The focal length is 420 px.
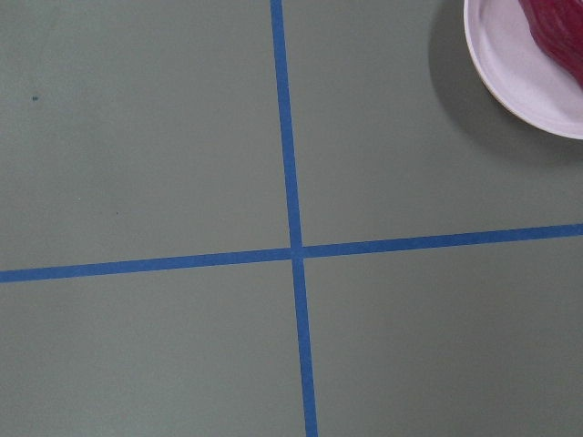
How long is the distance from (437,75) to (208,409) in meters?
0.35

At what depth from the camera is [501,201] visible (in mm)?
360

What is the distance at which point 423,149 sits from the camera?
1.188 feet

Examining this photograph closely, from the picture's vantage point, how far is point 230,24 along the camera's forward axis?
36.9cm

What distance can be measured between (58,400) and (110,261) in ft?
0.43

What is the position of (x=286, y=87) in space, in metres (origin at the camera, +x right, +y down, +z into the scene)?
(-0.004, -0.115, 0.366)

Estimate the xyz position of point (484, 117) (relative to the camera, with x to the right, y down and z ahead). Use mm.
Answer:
(164, -88, 361)

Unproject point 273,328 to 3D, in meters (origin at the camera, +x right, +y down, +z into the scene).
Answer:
(-0.015, 0.093, 0.364)

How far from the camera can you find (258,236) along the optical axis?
1.199 feet

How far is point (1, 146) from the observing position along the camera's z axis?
1.225ft

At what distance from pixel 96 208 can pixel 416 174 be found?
0.28m

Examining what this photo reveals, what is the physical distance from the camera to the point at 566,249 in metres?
0.36

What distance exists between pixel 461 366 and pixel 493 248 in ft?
0.34

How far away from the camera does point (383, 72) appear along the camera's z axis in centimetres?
36.4

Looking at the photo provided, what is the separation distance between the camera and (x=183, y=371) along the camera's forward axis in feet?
1.20

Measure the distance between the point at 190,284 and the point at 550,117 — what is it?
335 millimetres

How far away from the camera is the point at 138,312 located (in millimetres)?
368

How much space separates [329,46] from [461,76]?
0.380ft
